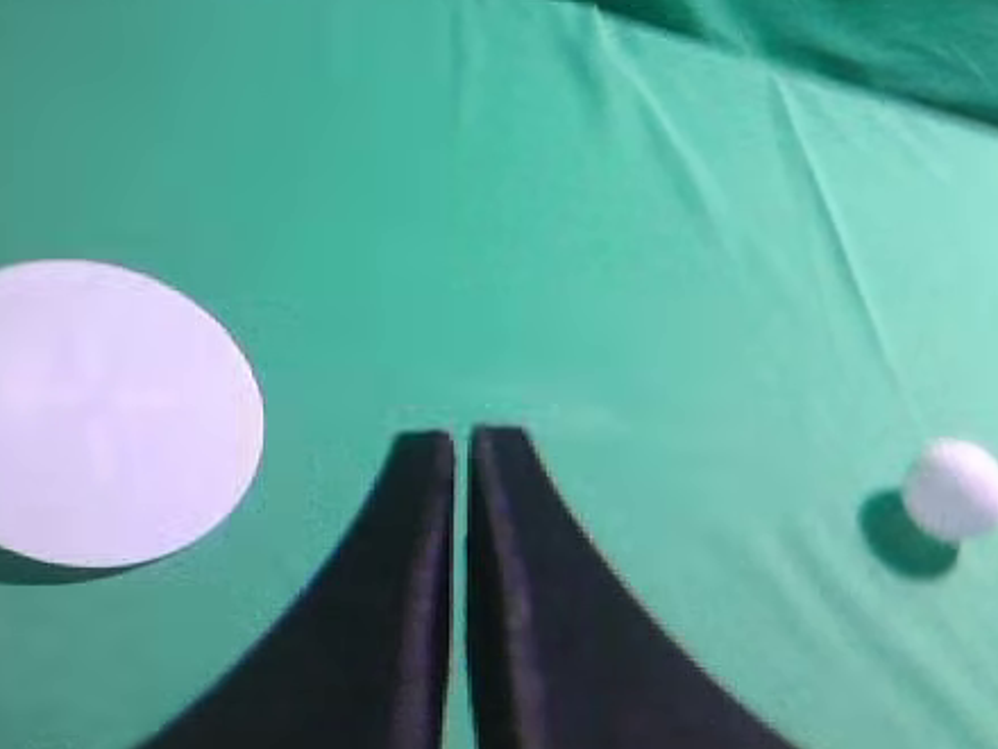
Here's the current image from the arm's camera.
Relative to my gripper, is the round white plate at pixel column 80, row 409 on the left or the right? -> left
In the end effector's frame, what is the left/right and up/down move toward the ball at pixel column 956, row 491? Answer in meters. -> right: 0.191 m / down: 0.181 m
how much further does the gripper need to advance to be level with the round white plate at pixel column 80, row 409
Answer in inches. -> 8.6 in
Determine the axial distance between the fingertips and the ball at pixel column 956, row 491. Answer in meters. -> 0.268 m
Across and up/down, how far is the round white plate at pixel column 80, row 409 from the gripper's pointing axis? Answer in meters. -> left: 0.125 m / down: 0.117 m
